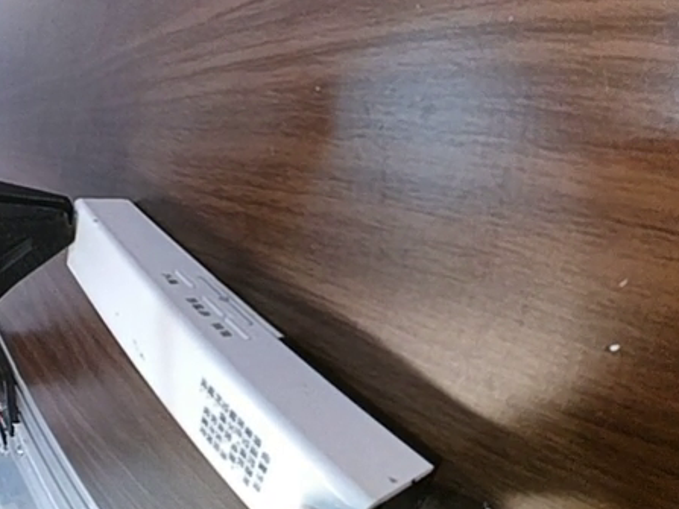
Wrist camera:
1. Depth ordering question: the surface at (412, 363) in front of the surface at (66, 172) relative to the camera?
Yes.
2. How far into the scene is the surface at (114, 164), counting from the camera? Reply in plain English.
In camera coordinates, the surface at (114, 164) has a depth of 200 mm.
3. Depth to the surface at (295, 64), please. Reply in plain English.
The surface at (295, 64) sits 123 mm from the camera.
